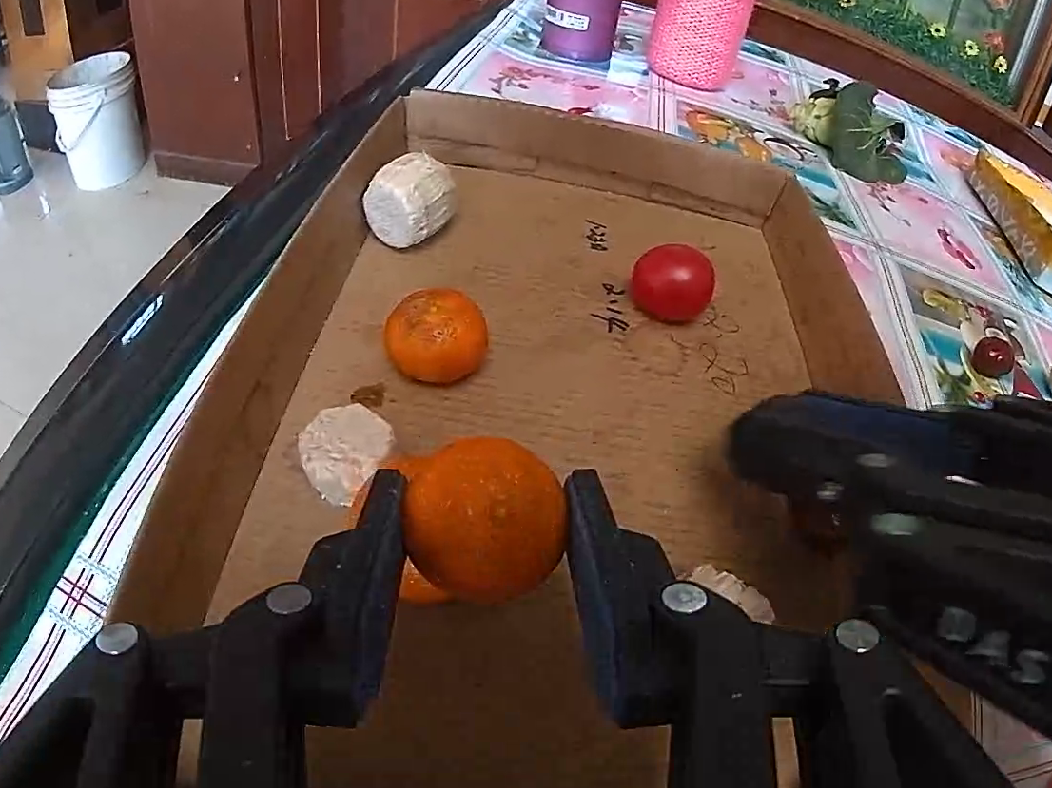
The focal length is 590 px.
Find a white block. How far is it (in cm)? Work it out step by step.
Pixel: (410, 200)
Endpoints: (365, 222), (452, 178)
Size in the image = sqrt((452 - 365)^2 + (222 - 178)^2) = 97 px
Physical size: about 4.0 cm
Depth = focal length * physical size / size in the image = 590 * 4.0 / 97 = 24.3 cm
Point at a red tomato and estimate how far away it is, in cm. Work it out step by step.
Pixel: (672, 283)
Endpoints: (662, 323), (682, 242)
Size in the image = sqrt((682 - 662)^2 + (323 - 242)^2) = 83 px
Physical size: about 3.2 cm
Depth = focal length * physical size / size in the image = 590 * 3.2 / 83 = 22.7 cm
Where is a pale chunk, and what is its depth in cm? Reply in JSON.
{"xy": [345, 454], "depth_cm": 15.1}
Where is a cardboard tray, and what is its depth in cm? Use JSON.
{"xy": [771, 212], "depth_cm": 28.1}
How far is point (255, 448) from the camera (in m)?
0.161
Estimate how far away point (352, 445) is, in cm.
15.3
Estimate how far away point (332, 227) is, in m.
0.212
